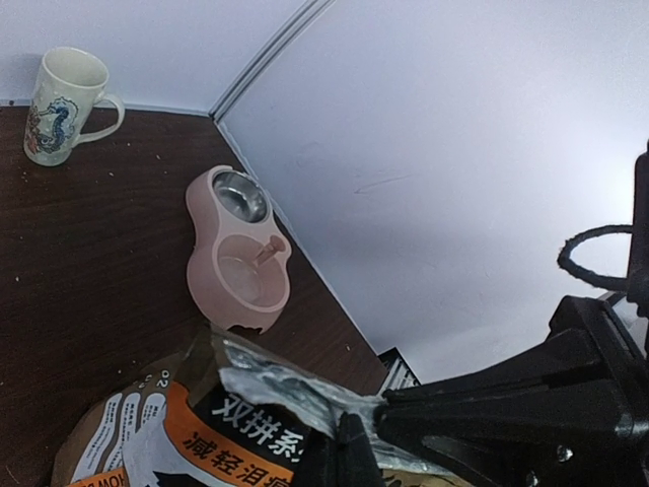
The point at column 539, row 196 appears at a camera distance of 21.3 inches.
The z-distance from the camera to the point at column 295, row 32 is 25.6 inches.
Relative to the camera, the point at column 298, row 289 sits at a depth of 24.3 inches.
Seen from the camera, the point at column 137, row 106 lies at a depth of 21.7 inches.
